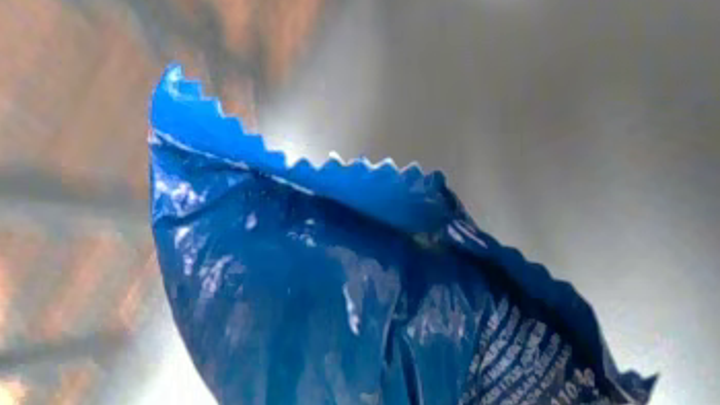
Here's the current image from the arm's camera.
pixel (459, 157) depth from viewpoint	16 centimetres.
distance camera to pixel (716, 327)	15 centimetres.
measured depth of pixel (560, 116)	15 centimetres.
